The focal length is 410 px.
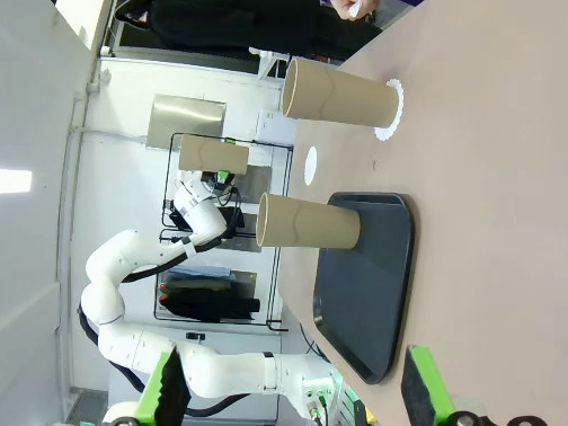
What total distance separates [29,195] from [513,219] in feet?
11.128

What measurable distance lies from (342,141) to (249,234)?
3.565 m

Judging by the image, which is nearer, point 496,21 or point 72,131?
point 496,21

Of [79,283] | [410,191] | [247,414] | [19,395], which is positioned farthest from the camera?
[247,414]

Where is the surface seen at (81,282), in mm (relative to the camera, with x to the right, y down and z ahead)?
(-2138, 701, 3919)

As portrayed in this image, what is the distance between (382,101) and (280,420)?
4.345m

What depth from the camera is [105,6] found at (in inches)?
146.32

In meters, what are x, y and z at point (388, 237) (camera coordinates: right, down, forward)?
(0.142, 0.032, 0.546)

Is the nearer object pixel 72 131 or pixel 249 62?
pixel 72 131

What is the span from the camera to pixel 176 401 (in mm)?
119

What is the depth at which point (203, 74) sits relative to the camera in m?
4.199

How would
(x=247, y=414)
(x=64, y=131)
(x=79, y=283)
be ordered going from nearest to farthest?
1. (x=64, y=131)
2. (x=79, y=283)
3. (x=247, y=414)

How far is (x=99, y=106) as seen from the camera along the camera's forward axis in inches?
155.89

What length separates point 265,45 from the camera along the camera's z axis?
230.2 cm

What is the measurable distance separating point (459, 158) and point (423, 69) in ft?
0.527

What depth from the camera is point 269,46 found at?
91.17 inches

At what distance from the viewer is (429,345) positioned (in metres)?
0.420

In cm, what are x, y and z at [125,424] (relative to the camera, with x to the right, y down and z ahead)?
(-4.1, 5.3, 8.9)

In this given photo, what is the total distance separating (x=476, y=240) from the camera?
370 millimetres

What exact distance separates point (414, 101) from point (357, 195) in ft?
0.600

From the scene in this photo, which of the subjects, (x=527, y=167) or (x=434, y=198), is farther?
(x=434, y=198)

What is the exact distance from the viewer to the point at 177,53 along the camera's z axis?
4.157m

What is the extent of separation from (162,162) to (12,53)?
2.098 meters
